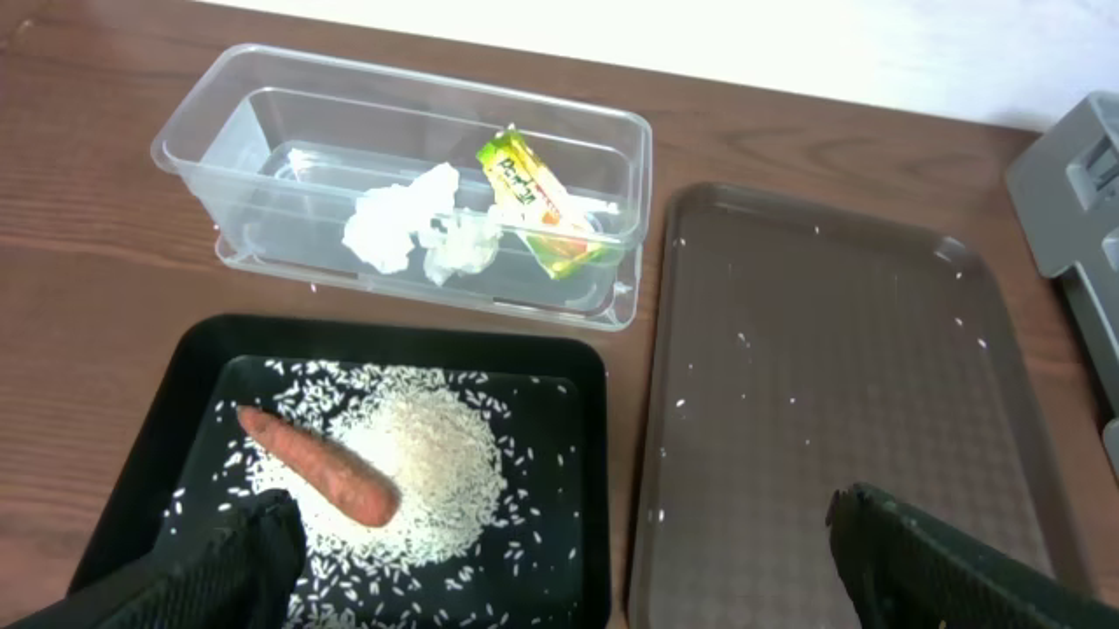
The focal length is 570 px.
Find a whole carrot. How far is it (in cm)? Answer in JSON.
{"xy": [340, 474], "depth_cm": 33.5}
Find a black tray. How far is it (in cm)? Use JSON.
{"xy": [556, 593], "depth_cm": 33.7}
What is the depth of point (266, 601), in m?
0.085
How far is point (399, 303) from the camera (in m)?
0.437
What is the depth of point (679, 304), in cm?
46.6
